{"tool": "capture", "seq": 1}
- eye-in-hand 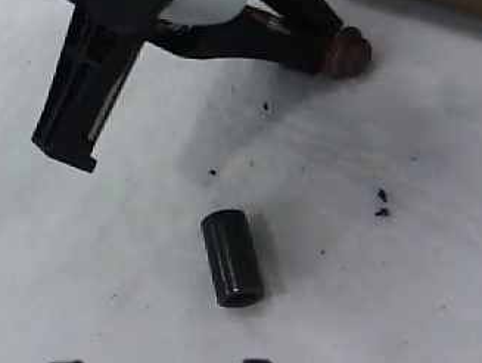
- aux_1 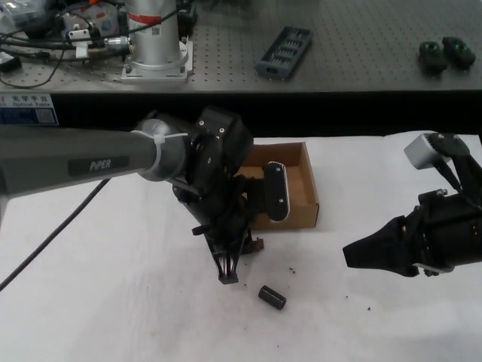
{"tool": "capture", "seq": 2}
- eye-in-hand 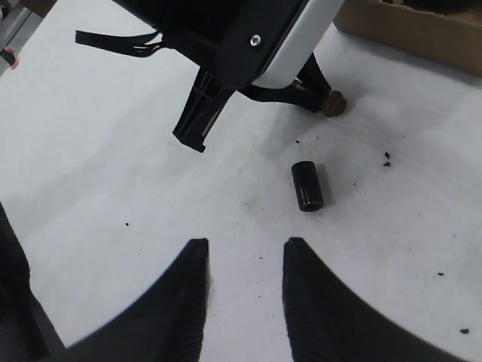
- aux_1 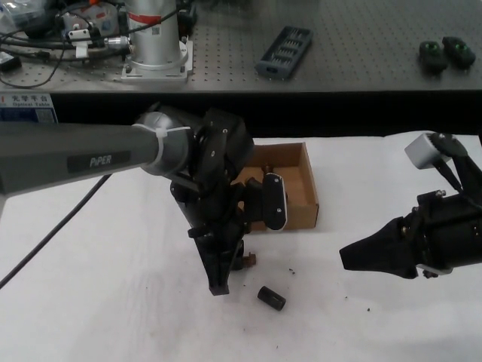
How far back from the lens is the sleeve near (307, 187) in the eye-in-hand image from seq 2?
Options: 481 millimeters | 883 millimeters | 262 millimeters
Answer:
262 millimeters
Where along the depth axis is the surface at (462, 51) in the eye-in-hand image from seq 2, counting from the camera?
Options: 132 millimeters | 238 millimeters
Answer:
238 millimeters
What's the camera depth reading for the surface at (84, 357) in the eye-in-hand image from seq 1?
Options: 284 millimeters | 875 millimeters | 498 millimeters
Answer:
284 millimeters
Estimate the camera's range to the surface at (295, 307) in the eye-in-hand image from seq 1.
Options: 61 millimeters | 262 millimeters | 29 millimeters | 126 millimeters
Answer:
262 millimeters
